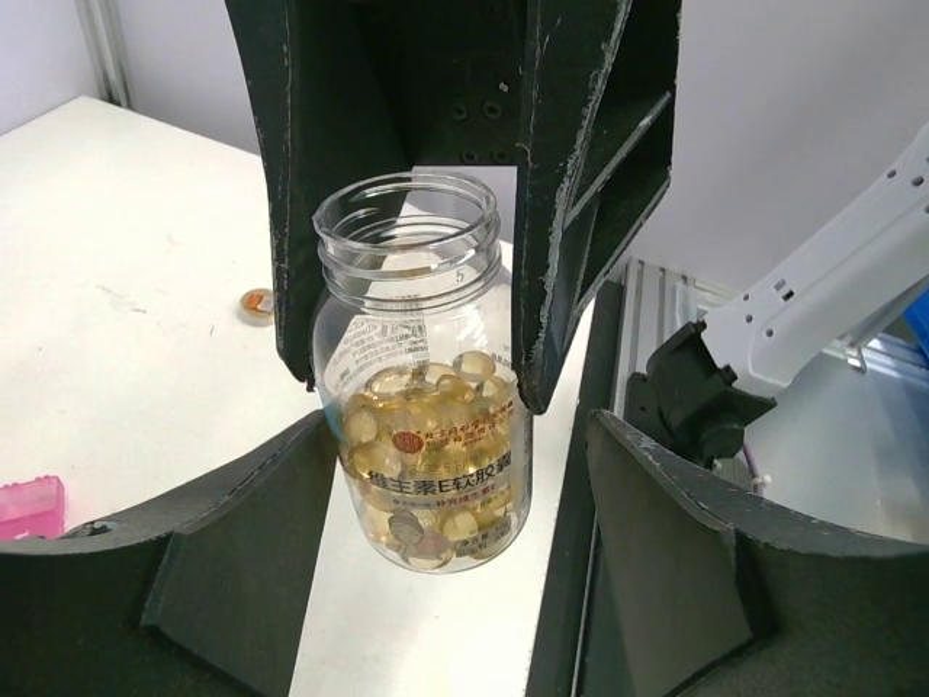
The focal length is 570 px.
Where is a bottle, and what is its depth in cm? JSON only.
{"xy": [430, 421], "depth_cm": 11.9}
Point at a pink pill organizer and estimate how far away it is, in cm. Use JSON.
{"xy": [31, 504], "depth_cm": 36.7}
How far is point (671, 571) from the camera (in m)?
0.091
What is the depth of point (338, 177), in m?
0.135
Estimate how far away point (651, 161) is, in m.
0.141
